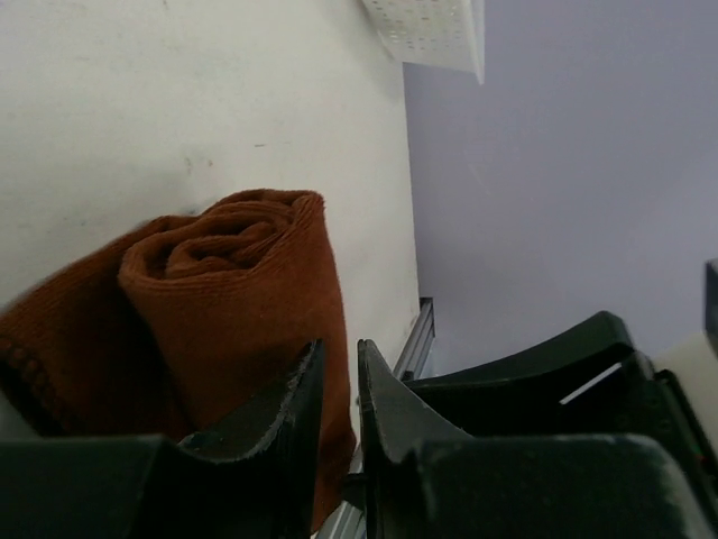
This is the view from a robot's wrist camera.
> distance from camera to the spot at 241,361?
Somewhere near 136 mm.
> the spot at 596,90 further from lens than the spot at 199,378
yes
> Depth ordering question: the spot at 462,272 in front of the spot at 267,217 relative to the camera?
no
> Please tell me the depth of the spot at 269,268 as seen from the camera.
132 mm from the camera.
> So how far is the spot at 199,378 from the spot at 596,90?
Just about 626 mm.
> Say how far the spot at 241,361 is from the spot at 269,268.
I get 31 mm.
